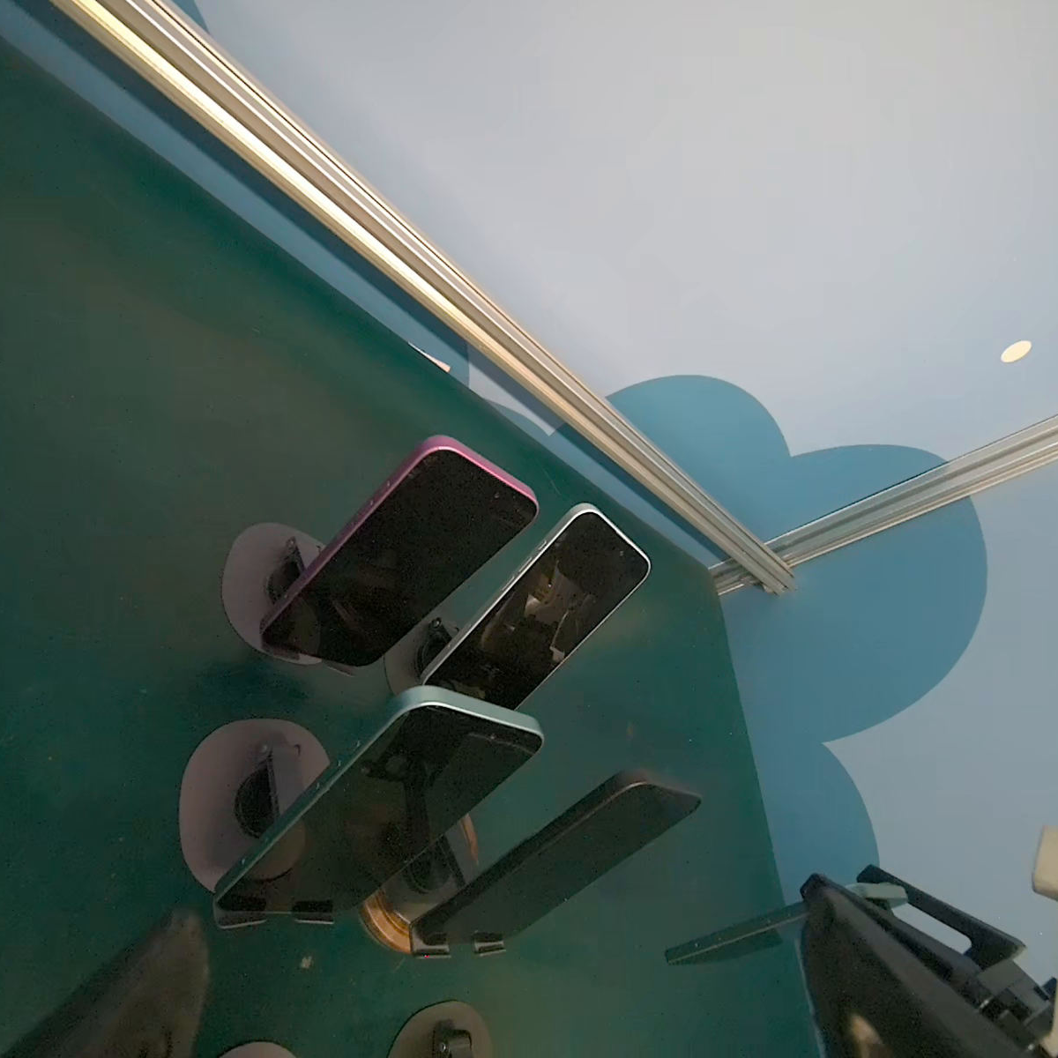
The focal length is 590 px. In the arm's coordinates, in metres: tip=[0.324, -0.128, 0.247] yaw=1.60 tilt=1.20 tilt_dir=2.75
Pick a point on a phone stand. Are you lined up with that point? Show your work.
Phone stand: at (257, 762)
Spot straight below the gripper: (63, 970)
Offset right in the picture ≈ 0.060 m
Offset up in the picture ≈ 0.087 m
Picture right, in the arm's axes = (cos(yaw), sin(yaw)) = (cos(1.60), sin(1.60)) = (-0.029, 1.000)
Picture up, in the arm's axes = (-sin(yaw), cos(yaw)) = (-1.000, -0.029)
Move = offset right × picture right + offset up × picture up = 0.060 × (-0.029, 1.000) + 0.087 × (-1.000, -0.029) = (-0.089, 0.057) m
Target = tip + move = (0.324, -0.128) + (-0.089, 0.057) = (0.235, -0.071) m
Length of the move = √((-0.089)² + 0.057²) = 0.106 m
Lined up (within 0.02 m)? 0.106 ≥ 0.02, so no
